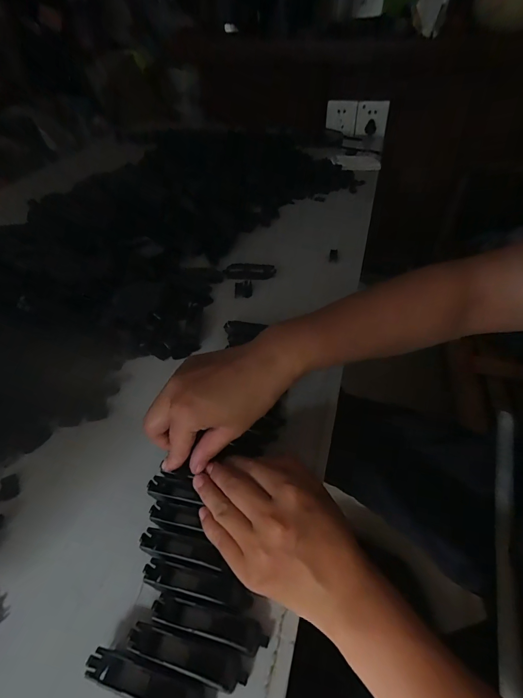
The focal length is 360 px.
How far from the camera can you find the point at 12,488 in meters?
0.30

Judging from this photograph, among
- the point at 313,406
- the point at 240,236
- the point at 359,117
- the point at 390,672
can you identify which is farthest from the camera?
the point at 359,117

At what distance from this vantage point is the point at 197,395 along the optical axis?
246 millimetres

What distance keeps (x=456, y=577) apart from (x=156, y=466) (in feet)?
1.17

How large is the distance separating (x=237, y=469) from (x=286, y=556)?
6.7 cm

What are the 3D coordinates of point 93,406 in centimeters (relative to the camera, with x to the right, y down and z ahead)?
(-17.2, 5.8, 36.3)

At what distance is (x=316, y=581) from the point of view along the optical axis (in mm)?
226

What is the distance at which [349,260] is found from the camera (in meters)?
0.55

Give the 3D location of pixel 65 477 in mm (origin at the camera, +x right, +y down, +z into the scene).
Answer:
(-172, 112, 311)

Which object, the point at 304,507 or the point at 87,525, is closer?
the point at 304,507

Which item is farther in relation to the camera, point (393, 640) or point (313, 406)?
point (313, 406)

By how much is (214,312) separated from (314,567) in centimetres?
31.9

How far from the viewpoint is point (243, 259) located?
0.52 meters

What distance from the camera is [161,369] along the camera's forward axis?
398 millimetres

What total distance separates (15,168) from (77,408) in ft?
7.54

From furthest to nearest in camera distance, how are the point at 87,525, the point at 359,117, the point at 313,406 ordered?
1. the point at 359,117
2. the point at 313,406
3. the point at 87,525

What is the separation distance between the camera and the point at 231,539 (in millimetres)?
236

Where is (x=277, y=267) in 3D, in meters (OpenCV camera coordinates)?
(0.024, -0.119, 0.520)

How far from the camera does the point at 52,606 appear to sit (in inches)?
9.65

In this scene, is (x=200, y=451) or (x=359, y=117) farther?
(x=359, y=117)

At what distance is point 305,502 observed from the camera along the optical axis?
230mm

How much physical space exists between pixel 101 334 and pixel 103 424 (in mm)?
112

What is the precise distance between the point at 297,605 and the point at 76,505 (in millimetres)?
190
